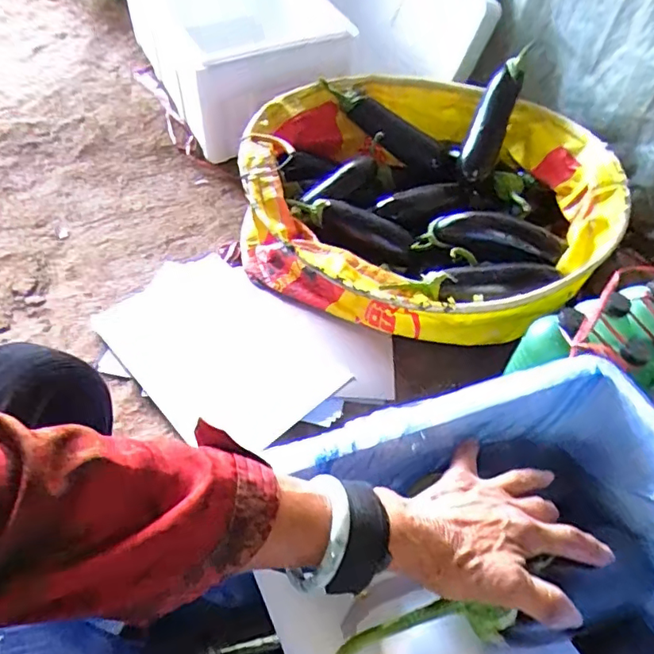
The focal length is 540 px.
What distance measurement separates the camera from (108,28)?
131.8 cm

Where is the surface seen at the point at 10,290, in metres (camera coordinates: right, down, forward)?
(-0.549, -0.063, 0.929)

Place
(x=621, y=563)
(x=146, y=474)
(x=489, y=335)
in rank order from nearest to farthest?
(x=146, y=474)
(x=621, y=563)
(x=489, y=335)

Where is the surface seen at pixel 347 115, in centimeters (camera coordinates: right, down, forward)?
(4.1, -43.2, 109.3)

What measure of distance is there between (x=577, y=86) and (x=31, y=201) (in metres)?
1.08

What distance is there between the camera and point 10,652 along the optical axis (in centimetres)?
30.3

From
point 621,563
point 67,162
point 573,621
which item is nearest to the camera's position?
point 573,621

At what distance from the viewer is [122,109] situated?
1.21m

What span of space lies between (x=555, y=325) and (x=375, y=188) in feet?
2.00

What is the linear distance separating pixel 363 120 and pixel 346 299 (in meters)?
0.44

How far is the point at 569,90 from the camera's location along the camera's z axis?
1.03 meters

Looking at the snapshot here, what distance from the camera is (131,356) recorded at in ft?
3.06

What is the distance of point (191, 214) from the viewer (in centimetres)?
109.6

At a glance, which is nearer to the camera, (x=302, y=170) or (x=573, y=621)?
(x=573, y=621)

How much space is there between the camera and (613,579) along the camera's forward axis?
401 mm

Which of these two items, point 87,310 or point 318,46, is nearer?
point 87,310

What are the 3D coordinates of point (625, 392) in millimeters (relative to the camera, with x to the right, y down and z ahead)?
(255, 56, 456)

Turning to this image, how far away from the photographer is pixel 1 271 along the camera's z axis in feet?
3.14

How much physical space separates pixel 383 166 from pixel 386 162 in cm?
1.6

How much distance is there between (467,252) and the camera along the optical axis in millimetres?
854

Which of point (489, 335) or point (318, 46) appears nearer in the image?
point (489, 335)

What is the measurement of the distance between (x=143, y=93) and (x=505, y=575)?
4.243 feet

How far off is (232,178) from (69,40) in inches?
20.69
